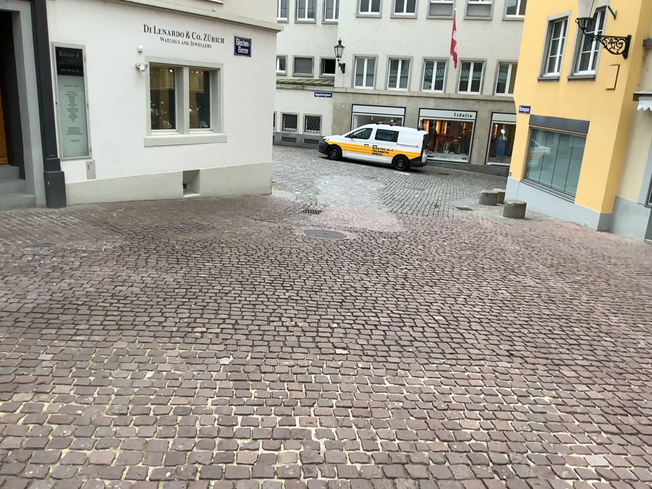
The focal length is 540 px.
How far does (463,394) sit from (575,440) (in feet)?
2.19

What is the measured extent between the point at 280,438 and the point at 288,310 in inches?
79.7

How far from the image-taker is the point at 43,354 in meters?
3.44

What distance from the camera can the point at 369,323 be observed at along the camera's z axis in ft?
15.0

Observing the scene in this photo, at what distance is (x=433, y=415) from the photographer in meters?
3.07

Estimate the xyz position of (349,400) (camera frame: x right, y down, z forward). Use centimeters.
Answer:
(17, 91, 317)

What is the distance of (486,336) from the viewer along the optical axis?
4.55 metres

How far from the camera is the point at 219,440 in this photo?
265cm

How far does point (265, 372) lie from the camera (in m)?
3.46

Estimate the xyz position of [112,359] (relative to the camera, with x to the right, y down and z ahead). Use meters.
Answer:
(-1.33, 0.73, 3.44)

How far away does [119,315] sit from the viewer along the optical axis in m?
4.22

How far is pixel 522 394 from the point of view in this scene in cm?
344

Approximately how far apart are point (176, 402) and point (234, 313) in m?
1.56

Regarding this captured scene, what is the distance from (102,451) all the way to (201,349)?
1.27 m

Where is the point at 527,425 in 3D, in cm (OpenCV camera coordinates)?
(117, 102, 305)

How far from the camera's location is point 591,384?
3727mm

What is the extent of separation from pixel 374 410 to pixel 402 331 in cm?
145
